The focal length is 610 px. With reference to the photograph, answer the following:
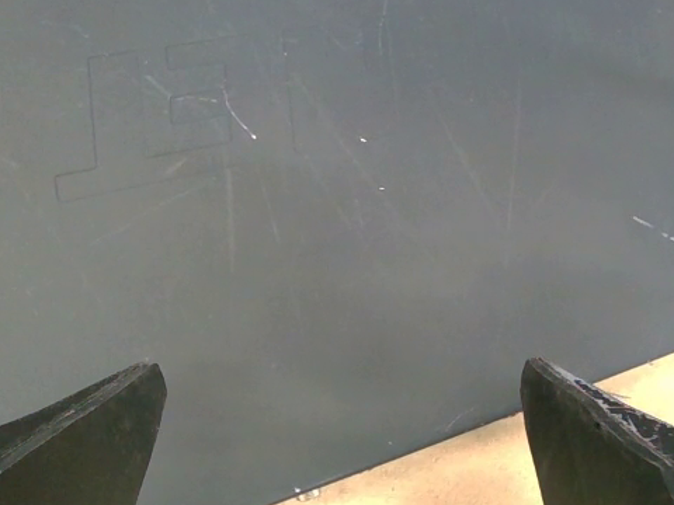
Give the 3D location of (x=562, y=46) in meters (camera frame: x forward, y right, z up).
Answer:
(0.258, 0.098, 0.089)

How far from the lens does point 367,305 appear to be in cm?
22.4

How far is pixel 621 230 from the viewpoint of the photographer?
25.2cm

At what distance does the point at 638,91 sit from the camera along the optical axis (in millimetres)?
264

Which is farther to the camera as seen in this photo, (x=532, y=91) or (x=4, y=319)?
(x=532, y=91)

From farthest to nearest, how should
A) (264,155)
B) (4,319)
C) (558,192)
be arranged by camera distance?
(558,192) → (264,155) → (4,319)

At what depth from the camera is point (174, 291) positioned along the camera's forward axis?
0.210 metres

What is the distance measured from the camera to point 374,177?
9.11 inches

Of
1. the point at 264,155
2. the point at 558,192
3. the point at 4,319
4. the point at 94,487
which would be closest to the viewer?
the point at 94,487

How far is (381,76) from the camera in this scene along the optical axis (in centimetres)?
23.8

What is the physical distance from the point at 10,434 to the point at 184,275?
115mm

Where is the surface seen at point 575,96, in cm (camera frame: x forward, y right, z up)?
(25.7, 10.3, 6.8)

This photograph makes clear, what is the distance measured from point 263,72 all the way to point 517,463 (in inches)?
8.11

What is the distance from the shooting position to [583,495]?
0.102 m

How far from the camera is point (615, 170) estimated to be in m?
0.256

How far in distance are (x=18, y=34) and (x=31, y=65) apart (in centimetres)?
1.1

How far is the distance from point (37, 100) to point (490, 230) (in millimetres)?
170

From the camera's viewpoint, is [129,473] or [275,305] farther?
[275,305]

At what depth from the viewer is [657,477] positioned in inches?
2.98

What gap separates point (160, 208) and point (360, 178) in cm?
7.3

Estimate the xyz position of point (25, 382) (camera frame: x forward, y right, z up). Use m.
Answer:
(0.196, -0.098, -0.041)

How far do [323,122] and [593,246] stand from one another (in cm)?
12.3

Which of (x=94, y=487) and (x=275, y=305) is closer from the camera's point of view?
(x=94, y=487)
